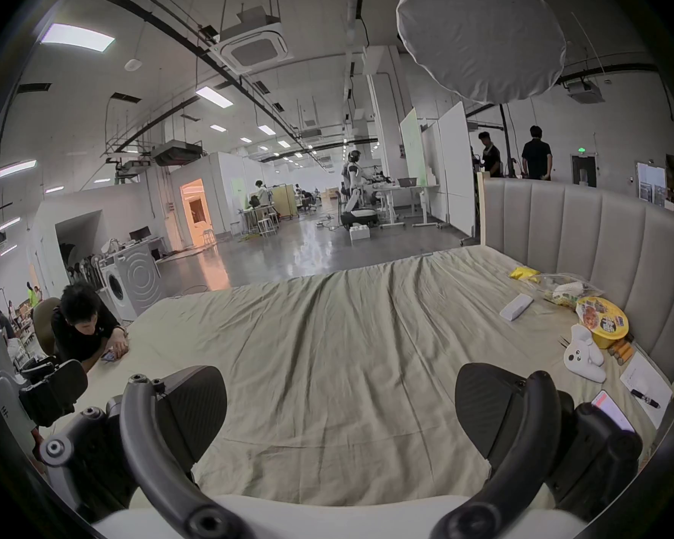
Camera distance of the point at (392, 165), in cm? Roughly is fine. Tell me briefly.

Seen from the camera, the point at (392, 165) lies at a depth of 510 centimeters.

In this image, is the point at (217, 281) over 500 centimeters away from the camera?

No

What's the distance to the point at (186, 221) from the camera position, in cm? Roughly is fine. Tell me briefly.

Relative to the camera, the point at (186, 221) sits at a depth of 617 centimeters.

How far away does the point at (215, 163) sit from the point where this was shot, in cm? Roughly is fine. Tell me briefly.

The point at (215, 163) sits 574 centimeters from the camera.

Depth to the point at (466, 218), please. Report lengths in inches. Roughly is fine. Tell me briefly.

The camera sees the point at (466, 218) at a depth of 98 inches.

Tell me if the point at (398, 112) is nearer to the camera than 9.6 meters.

Yes

